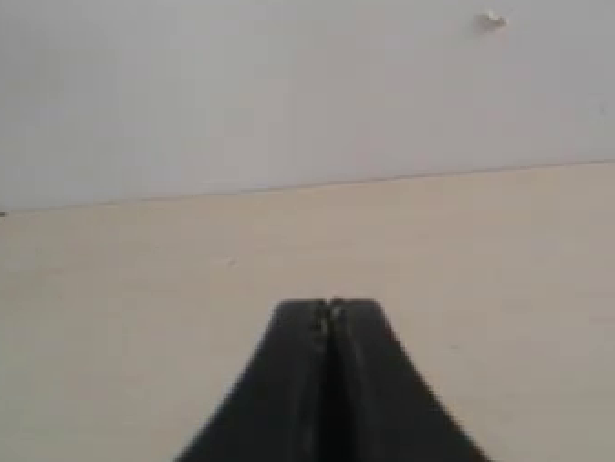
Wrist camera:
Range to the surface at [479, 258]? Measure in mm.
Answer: It's about 600 mm away.
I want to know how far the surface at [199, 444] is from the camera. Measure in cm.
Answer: The surface at [199, 444] sits about 8.4 cm away.
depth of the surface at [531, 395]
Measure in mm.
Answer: About 474 mm.
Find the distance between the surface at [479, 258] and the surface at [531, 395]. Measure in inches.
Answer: About 5.6 in apart.
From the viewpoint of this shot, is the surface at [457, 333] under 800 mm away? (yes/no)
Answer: yes
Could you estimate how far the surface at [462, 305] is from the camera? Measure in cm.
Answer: The depth is 55.3 cm.
